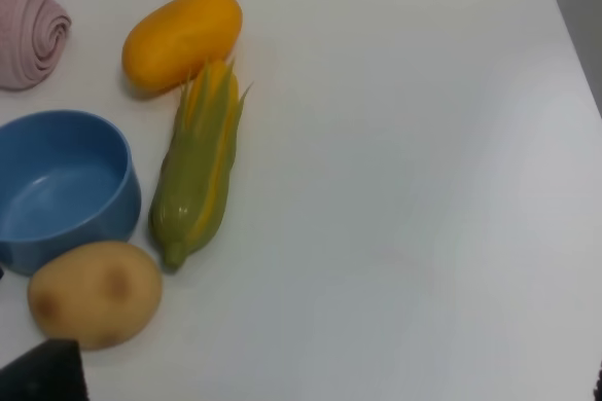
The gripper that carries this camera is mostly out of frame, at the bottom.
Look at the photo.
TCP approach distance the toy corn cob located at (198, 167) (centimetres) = 32.0
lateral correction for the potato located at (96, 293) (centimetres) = left by 13.6
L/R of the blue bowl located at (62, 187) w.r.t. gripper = left
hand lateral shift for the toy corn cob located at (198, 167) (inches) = left by 3.7
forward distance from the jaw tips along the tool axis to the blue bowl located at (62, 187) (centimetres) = 34.9
